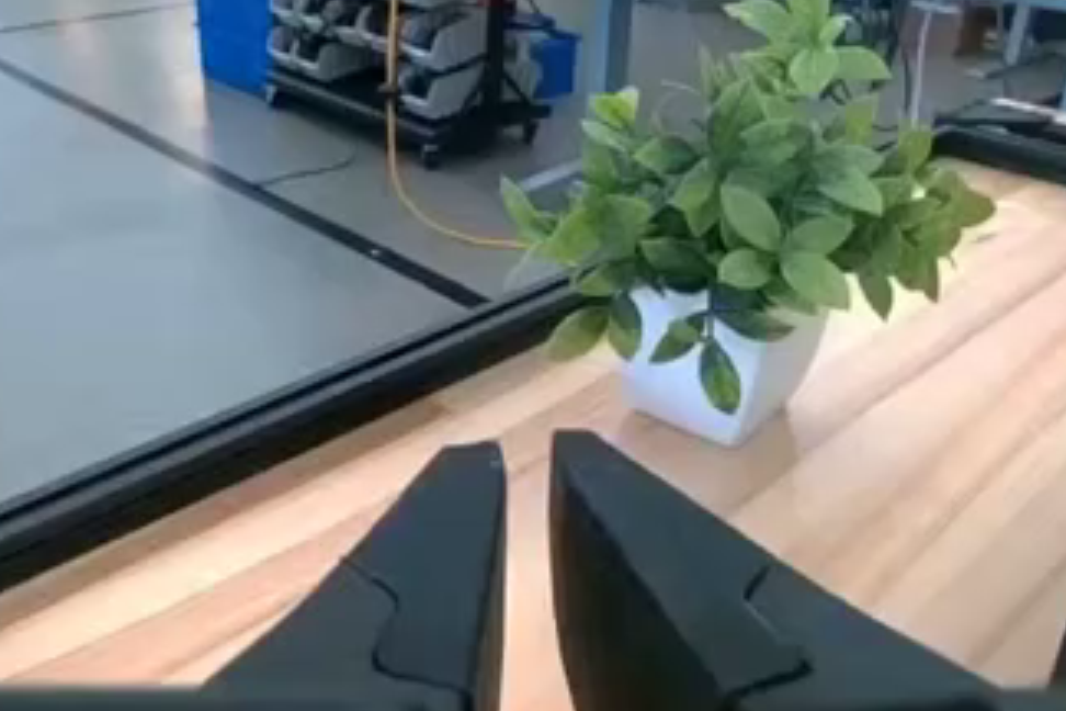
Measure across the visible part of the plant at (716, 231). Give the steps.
Real span ≈ 13.2 cm
Edge pixels: (550, 349), (873, 122)
Apparent span = sqrt((873 - 550)^2 + (349 - 122)^2) = 395 px
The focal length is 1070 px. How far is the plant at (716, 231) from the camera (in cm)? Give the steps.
Depth = focal length * real span / apparent span = 1070 * 13.2 / 395 = 35.8 cm
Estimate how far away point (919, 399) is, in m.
0.449
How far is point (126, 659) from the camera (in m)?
0.316
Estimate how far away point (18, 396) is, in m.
2.018
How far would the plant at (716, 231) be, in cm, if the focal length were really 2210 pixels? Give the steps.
Depth = focal length * real span / apparent span = 2210 * 13.2 / 395 = 73.9 cm
